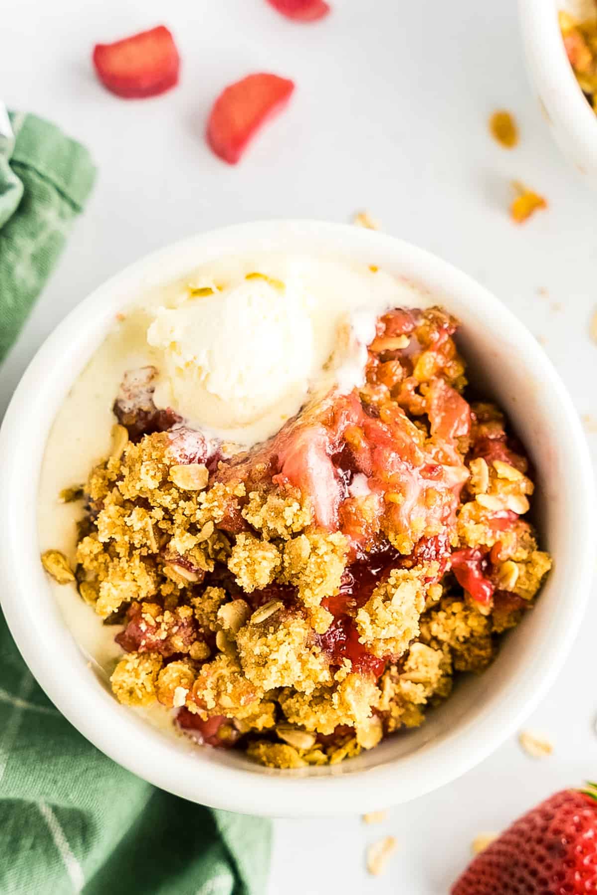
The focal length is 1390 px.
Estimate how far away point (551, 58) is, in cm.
25.8
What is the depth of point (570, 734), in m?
0.290
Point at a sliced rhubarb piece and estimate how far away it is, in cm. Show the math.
Position in the image: (245, 112)
Opposite edges: (212, 148), (277, 76)
Apparent size = √((277 − 212)² + (148 − 76)²) = 97 px
Real size ≈ 2.0 cm
Distance = focal length × real size / apparent size = 1390 × 2.0 / 97 = 28.7 cm
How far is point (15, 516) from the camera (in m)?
0.243
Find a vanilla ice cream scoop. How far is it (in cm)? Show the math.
Position in the image: (236, 356)
Opposite edges: (154, 399), (310, 317)
Apparent size = √((310 − 154)² + (399 − 317)²) = 176 px
Real size ≈ 3.1 cm
Distance = focal length × real size / apparent size = 1390 × 3.1 / 176 = 24.5 cm
